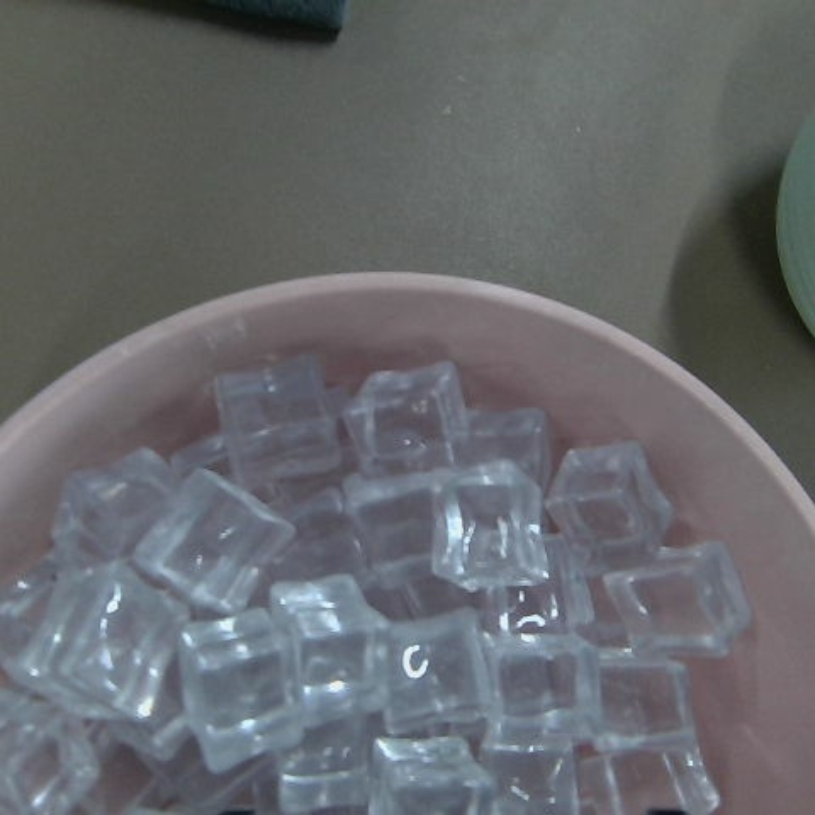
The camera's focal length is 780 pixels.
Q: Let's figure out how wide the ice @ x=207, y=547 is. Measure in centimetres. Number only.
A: 2.4
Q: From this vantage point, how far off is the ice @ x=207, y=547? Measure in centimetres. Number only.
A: 16.7
